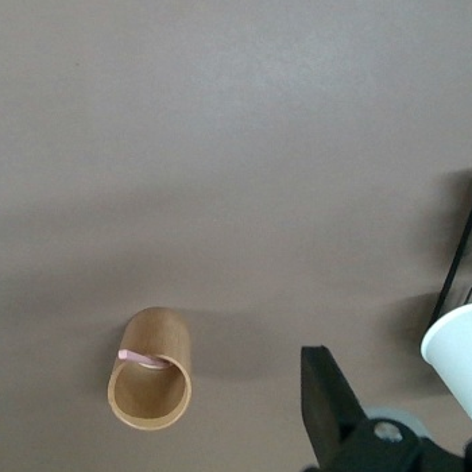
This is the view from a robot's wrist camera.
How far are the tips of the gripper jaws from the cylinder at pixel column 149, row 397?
It's 44.4 centimeters.

